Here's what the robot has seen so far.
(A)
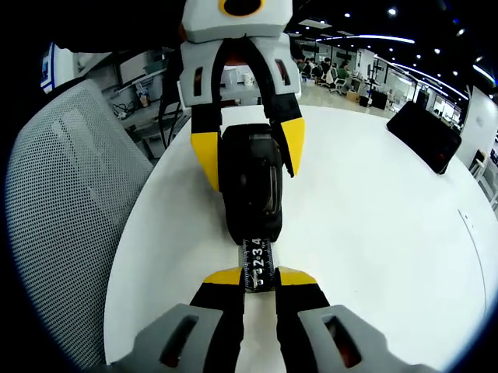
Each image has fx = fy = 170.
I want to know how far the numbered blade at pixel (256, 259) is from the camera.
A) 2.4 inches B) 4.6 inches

B

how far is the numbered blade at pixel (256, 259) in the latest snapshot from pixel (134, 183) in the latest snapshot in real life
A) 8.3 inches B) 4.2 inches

A

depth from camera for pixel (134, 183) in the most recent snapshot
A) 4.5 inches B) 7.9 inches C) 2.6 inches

B

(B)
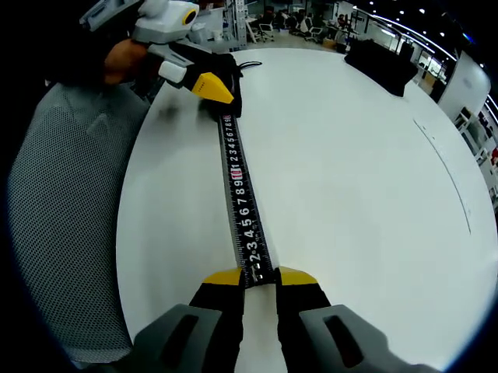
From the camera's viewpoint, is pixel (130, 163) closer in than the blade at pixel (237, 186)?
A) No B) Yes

A

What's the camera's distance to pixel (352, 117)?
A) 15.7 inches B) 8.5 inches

B

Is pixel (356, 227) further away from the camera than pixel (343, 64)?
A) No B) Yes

A

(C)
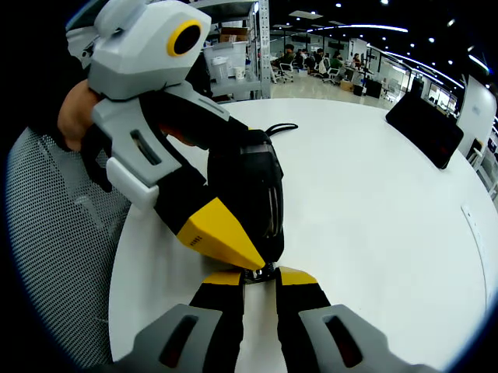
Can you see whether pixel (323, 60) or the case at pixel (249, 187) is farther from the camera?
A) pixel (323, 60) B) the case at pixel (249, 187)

A

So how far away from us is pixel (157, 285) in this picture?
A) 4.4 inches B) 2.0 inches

A

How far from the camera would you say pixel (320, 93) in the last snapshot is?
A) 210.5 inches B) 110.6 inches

B

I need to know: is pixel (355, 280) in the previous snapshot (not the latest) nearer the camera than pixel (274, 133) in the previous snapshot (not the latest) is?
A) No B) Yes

B

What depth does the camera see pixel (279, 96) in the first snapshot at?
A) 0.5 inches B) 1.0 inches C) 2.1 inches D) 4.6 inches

D

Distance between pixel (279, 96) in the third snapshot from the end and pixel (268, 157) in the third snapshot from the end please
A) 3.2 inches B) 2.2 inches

B

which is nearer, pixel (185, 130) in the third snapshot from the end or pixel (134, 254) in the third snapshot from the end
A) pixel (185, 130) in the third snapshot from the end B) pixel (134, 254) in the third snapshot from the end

B

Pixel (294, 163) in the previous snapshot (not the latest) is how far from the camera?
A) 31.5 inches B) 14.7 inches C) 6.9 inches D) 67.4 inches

C

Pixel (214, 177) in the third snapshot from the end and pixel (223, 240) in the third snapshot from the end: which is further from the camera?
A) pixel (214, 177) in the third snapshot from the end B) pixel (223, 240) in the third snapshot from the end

B

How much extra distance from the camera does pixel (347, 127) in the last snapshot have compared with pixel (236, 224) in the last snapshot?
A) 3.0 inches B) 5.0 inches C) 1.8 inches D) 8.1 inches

D

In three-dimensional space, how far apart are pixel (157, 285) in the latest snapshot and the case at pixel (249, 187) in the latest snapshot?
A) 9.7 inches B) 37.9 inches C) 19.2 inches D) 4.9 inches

D

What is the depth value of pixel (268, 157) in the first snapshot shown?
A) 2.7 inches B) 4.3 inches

B

